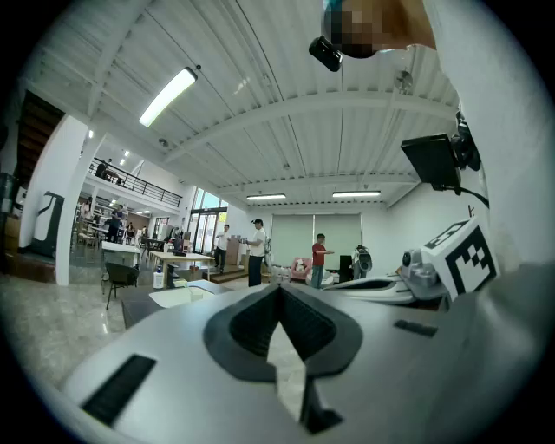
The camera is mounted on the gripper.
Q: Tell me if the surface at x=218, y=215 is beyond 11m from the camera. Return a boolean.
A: False
